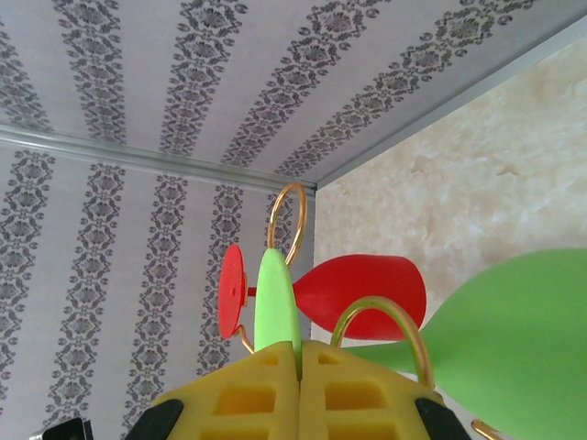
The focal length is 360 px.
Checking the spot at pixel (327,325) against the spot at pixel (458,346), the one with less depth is the spot at pixel (458,346).
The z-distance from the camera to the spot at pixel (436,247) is 50.2 cm.
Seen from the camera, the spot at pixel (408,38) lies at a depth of 43.1 cm.
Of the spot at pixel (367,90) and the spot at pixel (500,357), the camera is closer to the spot at pixel (500,357).
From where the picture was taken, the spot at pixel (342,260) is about 32.4 cm away.
